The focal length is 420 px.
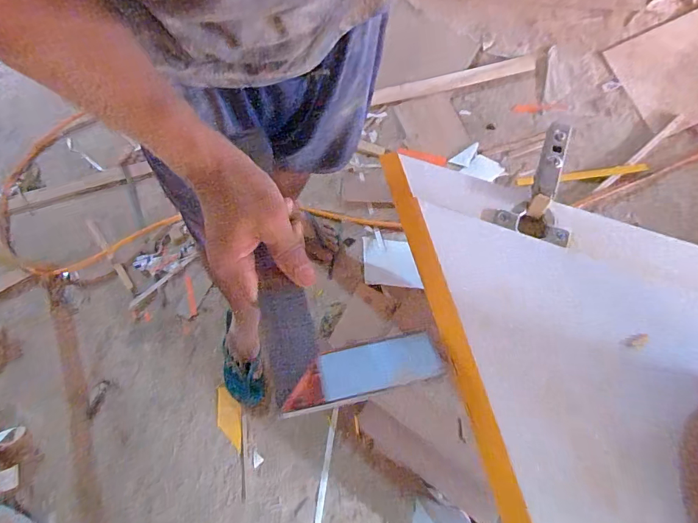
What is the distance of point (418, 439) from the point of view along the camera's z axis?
1060 mm

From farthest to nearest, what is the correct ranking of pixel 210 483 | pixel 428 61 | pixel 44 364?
pixel 428 61, pixel 44 364, pixel 210 483

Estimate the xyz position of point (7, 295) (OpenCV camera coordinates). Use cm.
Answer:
(-100.2, 10.0, 114.5)

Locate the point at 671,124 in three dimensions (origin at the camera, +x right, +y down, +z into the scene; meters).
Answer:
(0.981, -0.420, 1.381)

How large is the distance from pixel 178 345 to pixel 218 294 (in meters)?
0.174

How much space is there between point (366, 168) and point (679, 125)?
965 mm

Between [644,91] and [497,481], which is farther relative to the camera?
[644,91]

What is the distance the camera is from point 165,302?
1141 mm

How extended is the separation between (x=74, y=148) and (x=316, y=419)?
106.7cm

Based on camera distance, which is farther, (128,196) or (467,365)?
(128,196)

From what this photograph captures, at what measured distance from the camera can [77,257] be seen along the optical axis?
3.782 feet

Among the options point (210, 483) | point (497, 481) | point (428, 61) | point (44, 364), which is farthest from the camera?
point (428, 61)

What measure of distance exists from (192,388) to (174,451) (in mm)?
160

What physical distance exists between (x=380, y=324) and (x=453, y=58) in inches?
36.30

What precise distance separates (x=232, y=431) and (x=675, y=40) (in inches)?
72.02

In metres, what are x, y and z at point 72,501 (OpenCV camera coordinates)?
(-0.717, 0.625, 1.026)

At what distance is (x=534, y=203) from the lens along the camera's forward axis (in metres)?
0.368

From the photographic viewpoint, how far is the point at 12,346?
112.0cm

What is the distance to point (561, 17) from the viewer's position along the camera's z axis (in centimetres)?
144.3

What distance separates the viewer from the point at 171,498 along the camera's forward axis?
39.78 inches

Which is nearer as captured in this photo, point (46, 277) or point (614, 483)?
point (614, 483)

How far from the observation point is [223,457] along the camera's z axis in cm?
104.8

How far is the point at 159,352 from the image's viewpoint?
1.117 meters
